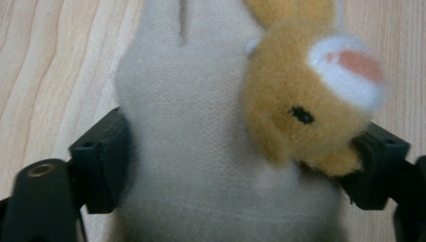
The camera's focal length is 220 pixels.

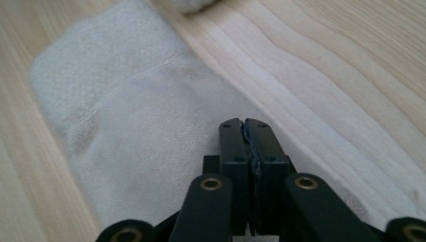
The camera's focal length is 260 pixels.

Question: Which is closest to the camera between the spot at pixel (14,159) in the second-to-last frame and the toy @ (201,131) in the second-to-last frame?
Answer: The toy @ (201,131) in the second-to-last frame

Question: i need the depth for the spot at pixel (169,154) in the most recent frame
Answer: 9.9 cm

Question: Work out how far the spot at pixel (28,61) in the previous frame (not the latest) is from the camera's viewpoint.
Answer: 11.1 cm

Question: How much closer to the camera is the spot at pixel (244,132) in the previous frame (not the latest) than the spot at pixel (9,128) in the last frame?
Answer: 7.6 cm

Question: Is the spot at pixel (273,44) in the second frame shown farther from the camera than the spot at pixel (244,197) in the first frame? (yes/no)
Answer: Yes

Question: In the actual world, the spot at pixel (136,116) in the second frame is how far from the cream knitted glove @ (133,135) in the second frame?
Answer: 0.9 cm

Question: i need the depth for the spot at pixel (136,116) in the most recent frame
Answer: 11.0 cm

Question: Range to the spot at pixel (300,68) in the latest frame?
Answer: 13.7 cm

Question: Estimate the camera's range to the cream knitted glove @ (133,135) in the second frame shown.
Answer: 10.5 cm

